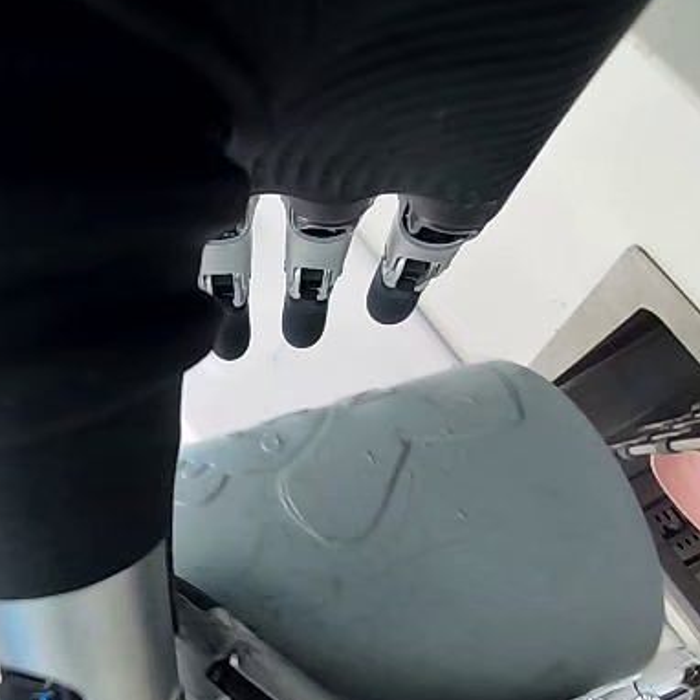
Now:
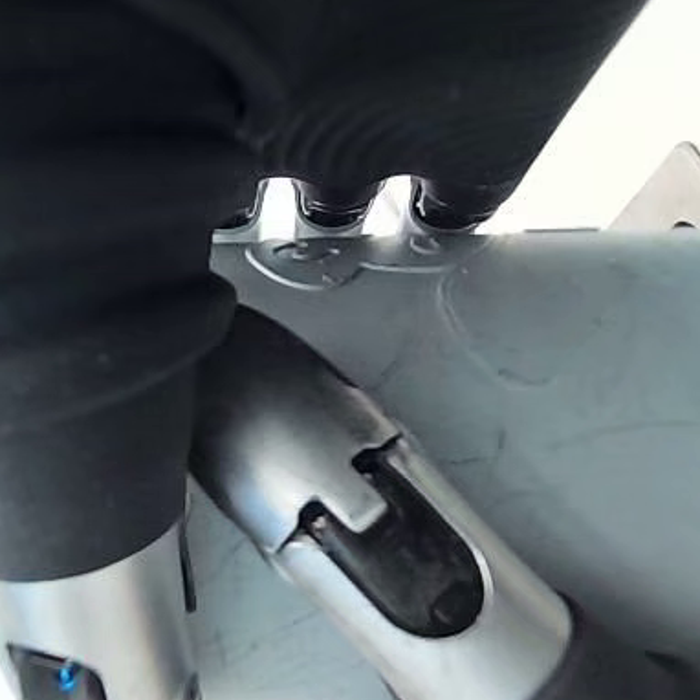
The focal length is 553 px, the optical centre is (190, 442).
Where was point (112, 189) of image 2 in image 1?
on the gripper
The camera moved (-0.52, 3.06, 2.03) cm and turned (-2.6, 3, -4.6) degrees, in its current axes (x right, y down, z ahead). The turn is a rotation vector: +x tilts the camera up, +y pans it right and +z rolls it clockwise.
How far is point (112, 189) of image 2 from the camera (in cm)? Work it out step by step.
Match in image 1: it moves with the camera, so can't triangulate
Estimated depth ≈ 4.7 cm
